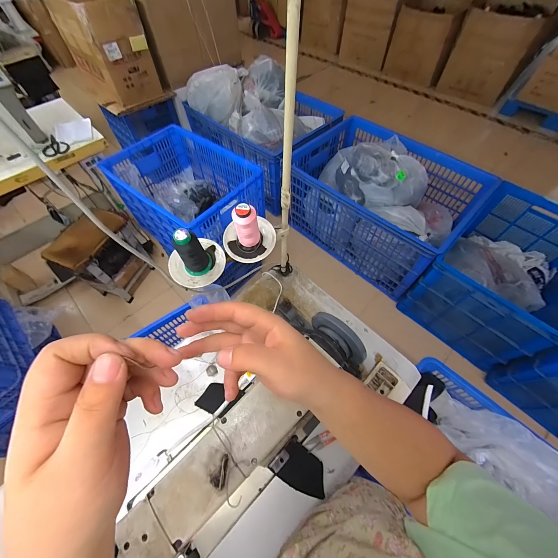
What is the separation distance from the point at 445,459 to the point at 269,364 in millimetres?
237

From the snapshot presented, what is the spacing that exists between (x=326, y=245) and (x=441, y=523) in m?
1.562

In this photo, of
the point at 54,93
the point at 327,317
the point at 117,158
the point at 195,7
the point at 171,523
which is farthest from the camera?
the point at 54,93

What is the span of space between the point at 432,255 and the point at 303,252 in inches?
36.84

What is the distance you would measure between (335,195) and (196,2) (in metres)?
1.511

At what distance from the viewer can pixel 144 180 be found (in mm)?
1358

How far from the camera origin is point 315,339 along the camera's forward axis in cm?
49.9

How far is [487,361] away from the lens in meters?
1.308

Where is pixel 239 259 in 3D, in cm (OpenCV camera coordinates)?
(-9.2, -4.6, 58.1)

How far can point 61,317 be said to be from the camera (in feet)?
4.926

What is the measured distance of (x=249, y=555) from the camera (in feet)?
1.607

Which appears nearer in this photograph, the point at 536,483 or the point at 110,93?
the point at 536,483

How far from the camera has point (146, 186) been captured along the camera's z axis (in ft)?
4.450

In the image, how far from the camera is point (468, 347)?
4.412 feet

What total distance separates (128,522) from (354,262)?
1.521m

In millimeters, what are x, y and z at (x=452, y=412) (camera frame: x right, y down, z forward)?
(548, 421, 788)

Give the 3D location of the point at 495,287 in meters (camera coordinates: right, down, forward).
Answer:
(1.174, 0.044, 1.350)

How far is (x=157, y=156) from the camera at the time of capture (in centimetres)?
137.6

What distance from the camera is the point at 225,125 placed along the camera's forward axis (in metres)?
1.864

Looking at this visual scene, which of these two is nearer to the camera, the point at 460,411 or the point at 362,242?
the point at 460,411

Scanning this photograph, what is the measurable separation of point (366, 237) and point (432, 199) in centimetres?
66.1

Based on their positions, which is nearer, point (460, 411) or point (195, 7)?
point (460, 411)

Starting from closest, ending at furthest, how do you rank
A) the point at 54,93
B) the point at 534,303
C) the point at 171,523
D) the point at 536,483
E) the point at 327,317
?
the point at 171,523 < the point at 327,317 < the point at 536,483 < the point at 534,303 < the point at 54,93
